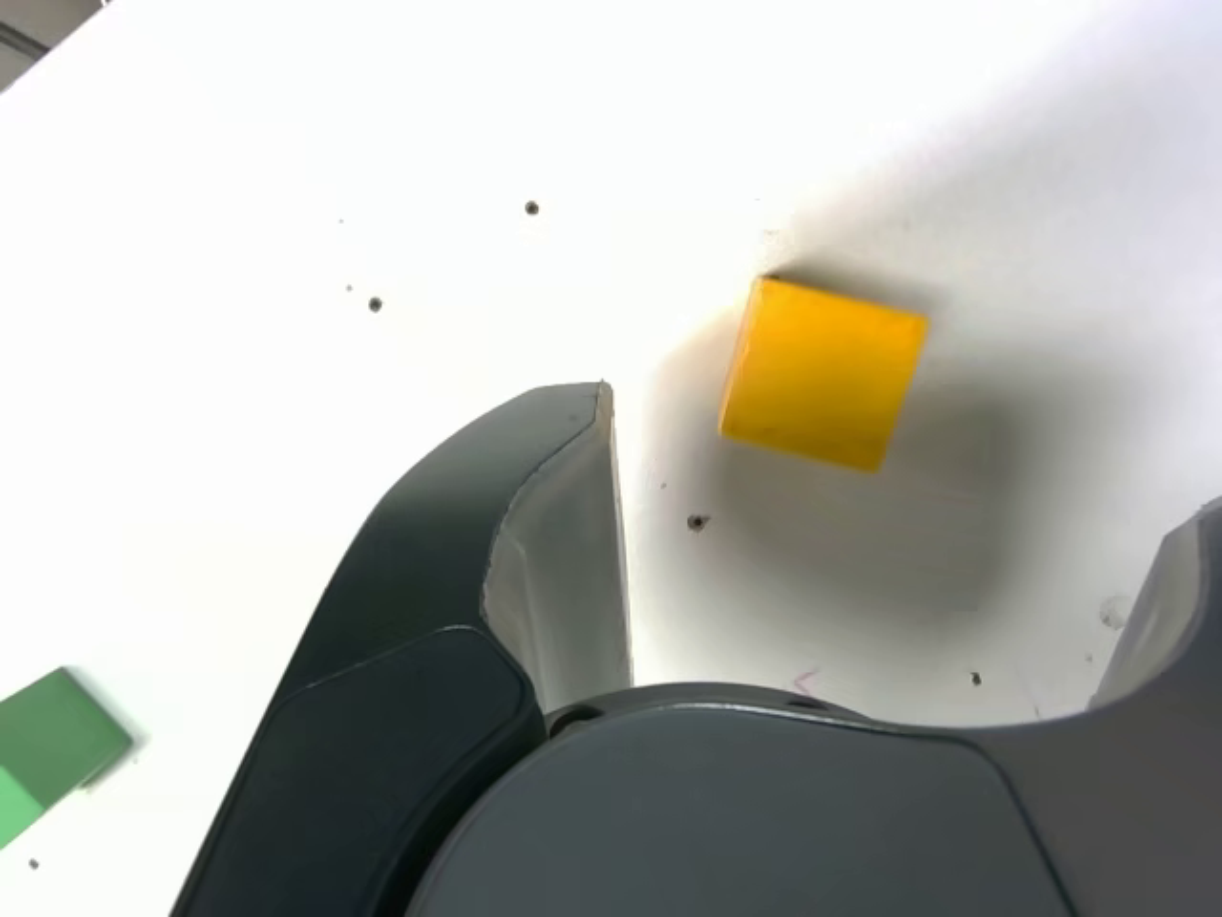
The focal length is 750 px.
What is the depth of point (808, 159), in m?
0.205
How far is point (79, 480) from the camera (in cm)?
26.6
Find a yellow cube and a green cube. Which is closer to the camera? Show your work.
Yellow cube: at (823, 373), depth ~ 18.5 cm
Green cube: at (48, 751), depth ~ 26.6 cm
Depths: 18.5 < 26.6
Closer: yellow cube
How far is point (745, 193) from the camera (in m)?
0.210
